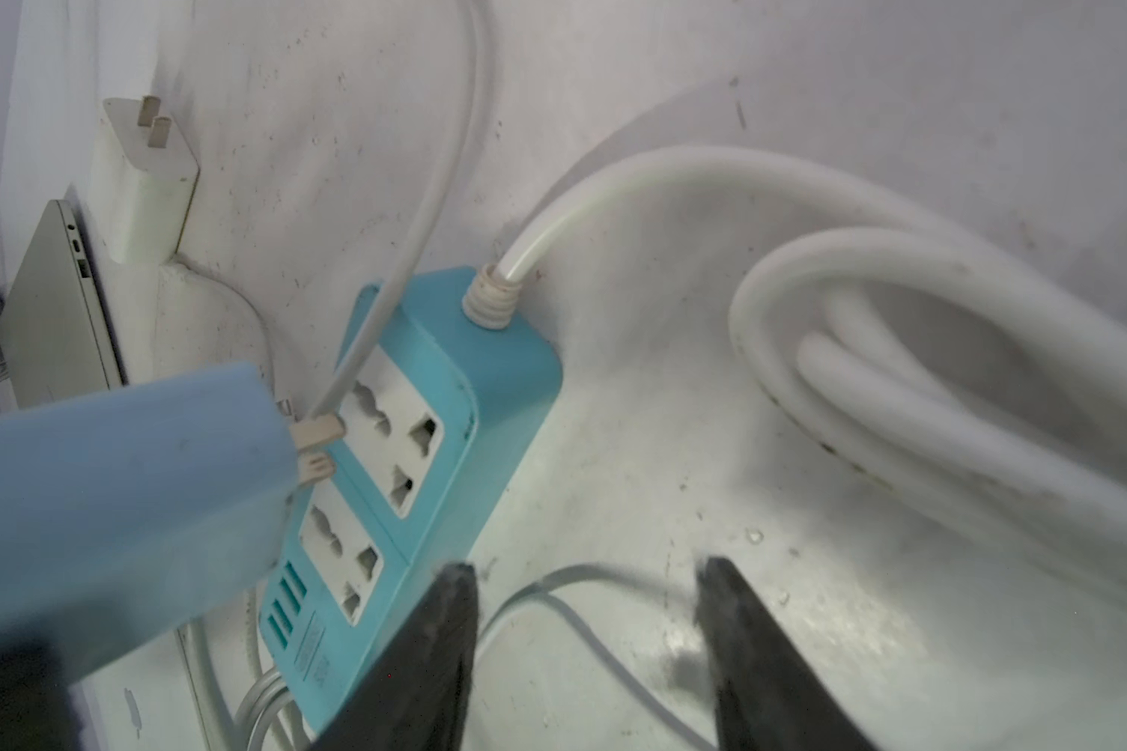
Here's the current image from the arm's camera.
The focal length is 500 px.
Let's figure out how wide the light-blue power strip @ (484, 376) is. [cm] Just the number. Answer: 4.4
